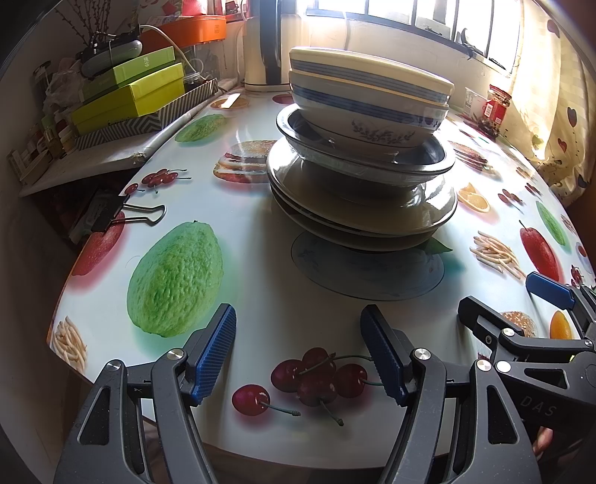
Query: Checking: how far is the surface at (x=356, y=404) from my camera right now?
[A] 31 mm [B] 94 mm [C] 54 mm
Result: [B] 94 mm
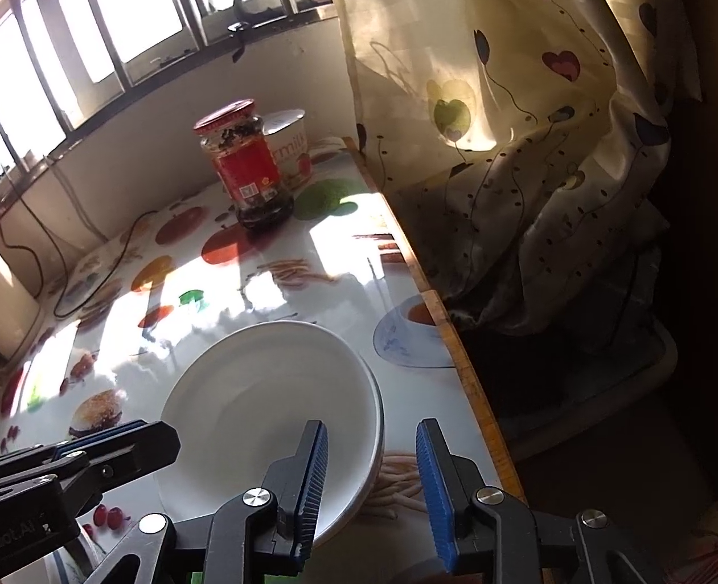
Query: Checking: how far is the surface at (x=531, y=143) from my camera right now?
[A] 348 mm [B] 585 mm [C] 207 mm [D] 984 mm
Result: [A] 348 mm
